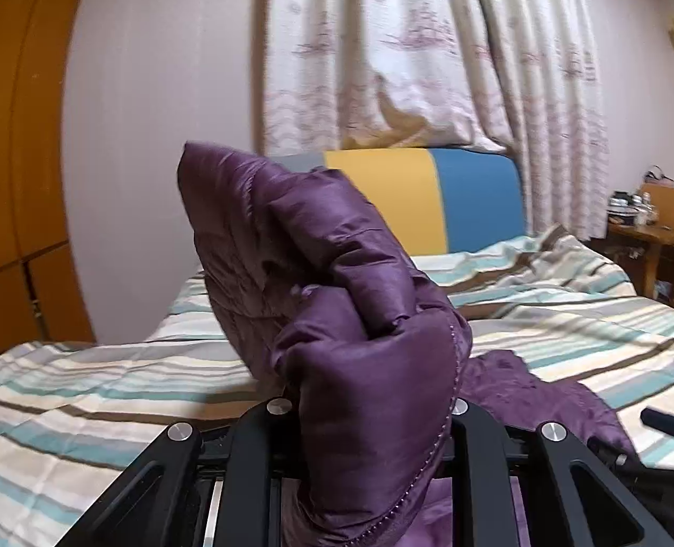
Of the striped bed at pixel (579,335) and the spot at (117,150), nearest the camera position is the striped bed at pixel (579,335).
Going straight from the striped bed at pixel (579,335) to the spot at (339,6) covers 53 inches.
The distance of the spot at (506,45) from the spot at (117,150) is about 70 inches.
